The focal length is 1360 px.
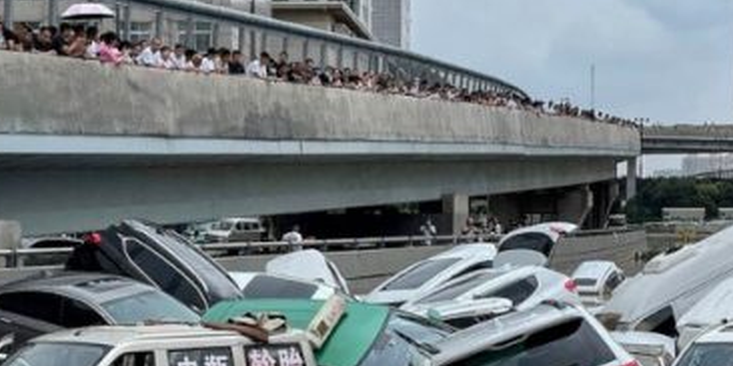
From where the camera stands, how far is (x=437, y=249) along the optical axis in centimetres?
3433

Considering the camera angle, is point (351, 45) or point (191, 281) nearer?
point (191, 281)

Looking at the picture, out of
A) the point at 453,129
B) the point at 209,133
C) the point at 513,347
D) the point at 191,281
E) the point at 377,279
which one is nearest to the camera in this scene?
the point at 513,347

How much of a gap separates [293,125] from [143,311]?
45.6ft

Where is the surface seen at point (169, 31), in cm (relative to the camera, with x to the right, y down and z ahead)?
(-511, -394, 3549)

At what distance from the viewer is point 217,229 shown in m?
55.1

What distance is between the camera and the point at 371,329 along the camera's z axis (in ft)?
44.7

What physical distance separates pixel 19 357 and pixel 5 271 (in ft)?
24.6

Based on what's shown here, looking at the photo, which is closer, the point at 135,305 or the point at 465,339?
the point at 465,339

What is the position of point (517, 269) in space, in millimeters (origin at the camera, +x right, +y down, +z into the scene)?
(2373, 1352, 21343)

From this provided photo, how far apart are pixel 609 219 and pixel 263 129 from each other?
54335 millimetres

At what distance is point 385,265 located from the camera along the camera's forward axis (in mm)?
30987

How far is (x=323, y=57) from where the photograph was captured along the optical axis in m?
38.4

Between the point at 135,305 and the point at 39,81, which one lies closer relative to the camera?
the point at 135,305

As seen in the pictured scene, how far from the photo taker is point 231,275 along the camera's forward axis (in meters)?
18.9

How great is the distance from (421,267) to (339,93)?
8306 millimetres

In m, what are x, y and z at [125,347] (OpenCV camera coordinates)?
(-1.89, 1.29, 10.68)

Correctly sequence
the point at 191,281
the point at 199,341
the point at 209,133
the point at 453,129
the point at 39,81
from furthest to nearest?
the point at 453,129 → the point at 209,133 → the point at 39,81 → the point at 191,281 → the point at 199,341

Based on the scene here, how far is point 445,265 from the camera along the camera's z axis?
2357cm

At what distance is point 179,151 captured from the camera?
967 inches

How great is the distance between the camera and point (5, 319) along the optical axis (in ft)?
52.8

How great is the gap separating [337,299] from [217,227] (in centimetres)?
4258

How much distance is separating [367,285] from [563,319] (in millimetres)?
20944
